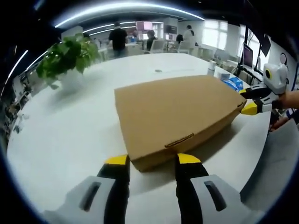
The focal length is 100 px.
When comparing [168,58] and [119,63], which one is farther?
[168,58]

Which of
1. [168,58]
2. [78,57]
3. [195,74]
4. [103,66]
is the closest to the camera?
[78,57]

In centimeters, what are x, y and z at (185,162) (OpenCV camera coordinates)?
(3.2, 5.1, 8.4)

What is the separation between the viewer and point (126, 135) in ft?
0.36

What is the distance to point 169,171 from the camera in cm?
15.6

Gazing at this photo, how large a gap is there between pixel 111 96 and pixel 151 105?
245mm

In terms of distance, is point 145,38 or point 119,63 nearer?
point 119,63

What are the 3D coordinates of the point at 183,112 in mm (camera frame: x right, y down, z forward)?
(43, 1, 137)

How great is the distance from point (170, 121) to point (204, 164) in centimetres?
12.9

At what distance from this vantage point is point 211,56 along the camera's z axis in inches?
138.81

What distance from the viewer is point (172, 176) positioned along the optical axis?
0.15 meters

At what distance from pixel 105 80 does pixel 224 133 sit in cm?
54.5

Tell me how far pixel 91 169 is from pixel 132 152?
0.14 m

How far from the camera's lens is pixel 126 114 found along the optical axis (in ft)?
0.44

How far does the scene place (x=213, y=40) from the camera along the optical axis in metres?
3.20

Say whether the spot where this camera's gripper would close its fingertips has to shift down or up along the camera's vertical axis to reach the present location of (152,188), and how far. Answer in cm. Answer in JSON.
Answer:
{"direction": "down", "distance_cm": 8.3}

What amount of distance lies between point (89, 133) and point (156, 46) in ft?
8.77

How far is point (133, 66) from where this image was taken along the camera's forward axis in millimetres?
601

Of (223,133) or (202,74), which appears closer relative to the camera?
(223,133)

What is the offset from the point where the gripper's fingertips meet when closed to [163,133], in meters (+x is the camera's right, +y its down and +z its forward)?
(0.014, -0.025, -0.012)

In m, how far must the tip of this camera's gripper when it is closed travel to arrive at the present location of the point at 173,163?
0.08

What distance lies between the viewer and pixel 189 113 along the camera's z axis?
0.442 feet

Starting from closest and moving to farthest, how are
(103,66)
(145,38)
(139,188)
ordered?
(139,188), (103,66), (145,38)

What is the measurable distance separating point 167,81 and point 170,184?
0.20 m

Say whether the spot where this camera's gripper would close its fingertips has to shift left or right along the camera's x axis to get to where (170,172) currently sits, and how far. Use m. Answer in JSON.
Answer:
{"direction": "right", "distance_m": 0.033}

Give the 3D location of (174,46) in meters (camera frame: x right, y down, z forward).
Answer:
(0.795, -2.427, 3.032)

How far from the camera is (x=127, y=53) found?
8.191 ft
